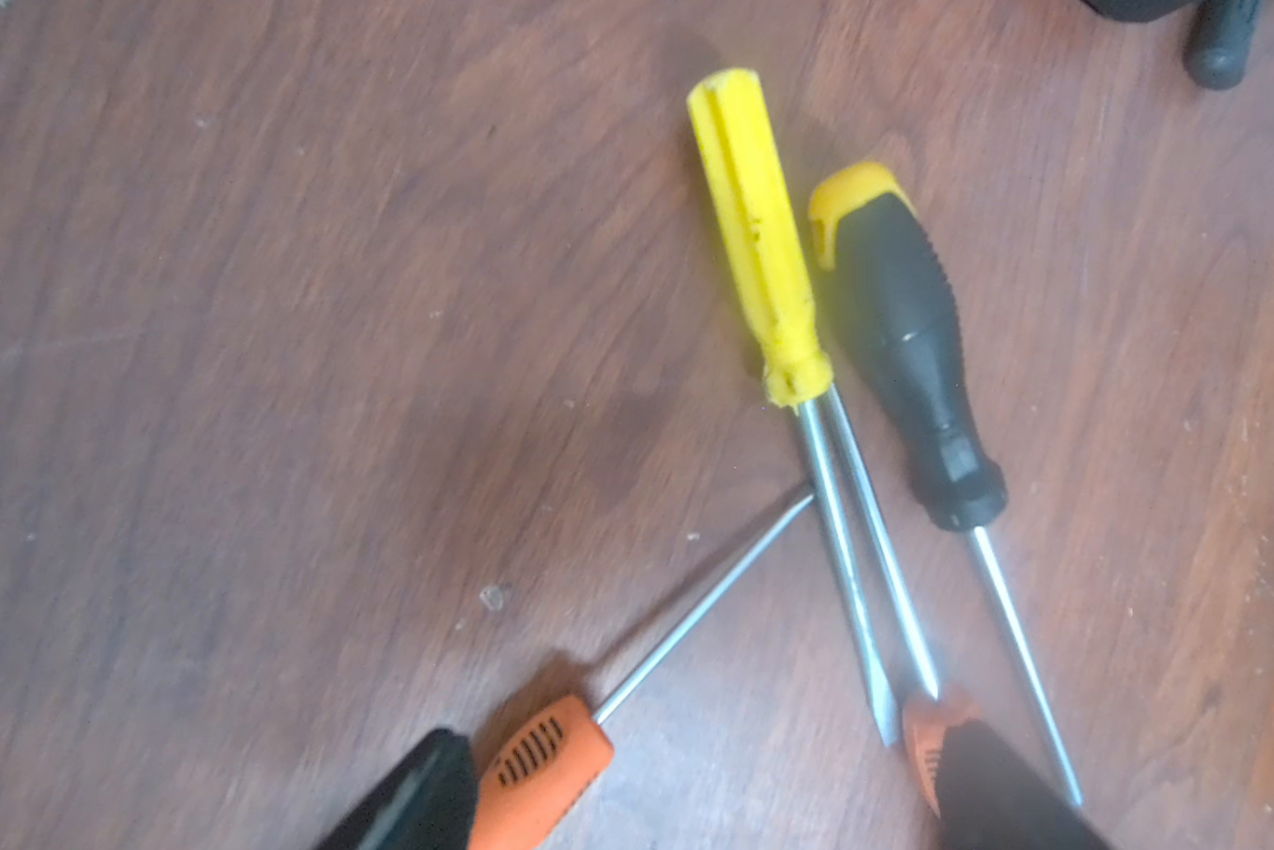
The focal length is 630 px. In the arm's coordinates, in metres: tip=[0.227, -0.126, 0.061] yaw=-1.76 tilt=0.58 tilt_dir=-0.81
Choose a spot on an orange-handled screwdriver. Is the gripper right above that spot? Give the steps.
Orange-handled screwdriver: pixel (549, 762)
Spot straight below the gripper: (631, 616)
Error right in the picture: about -0.021 m
Error up in the picture: about -0.019 m
Picture right, in the arm's axes = (cos(yaw), sin(yaw)) = (cos(-1.76), sin(-1.76)) = (-0.188, -0.982)
Picture up, in the arm's axes = (-sin(yaw), cos(yaw)) = (0.982, -0.188)
Move = error right * picture right + error up * picture up = -0.021 * (-0.188, -0.982) + (-0.019) * (0.982, -0.188) = (-0.015, 0.024) m
Target = tip + move = (0.227, -0.126) + (-0.015, 0.024) = (0.212, -0.102) m
Distance to move = sqrt((-0.015)^2 + 0.024^2) = 0.028 m
Lined up (within 0.02 m)? 0.028 >= 0.02, so no
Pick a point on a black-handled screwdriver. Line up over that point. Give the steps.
Black-handled screwdriver: pixel (890, 304)
Spot straight below the gripper: (631, 616)
Error right in the picture: about 0.053 m
Error up in the picture: about 0.066 m
Picture right, in the arm's axes = (cos(yaw), sin(yaw)) = (cos(-1.76), sin(-1.76)) = (-0.188, -0.982)
Picture up, in the arm's axes = (-sin(yaw), cos(yaw)) = (0.982, -0.188)
Move = error right * picture right + error up * picture up = 0.053 * (-0.188, -0.982) + 0.066 * (0.982, -0.188) = (0.055, -0.064) m
Target = tip + move = (0.227, -0.126) + (0.055, -0.064) = (0.282, -0.190) m
Distance to move = sqrt(0.055^2 + (-0.064)^2) = 0.084 m
Lined up before moving (within 0.02 m)? 0.084 >= 0.02, so no
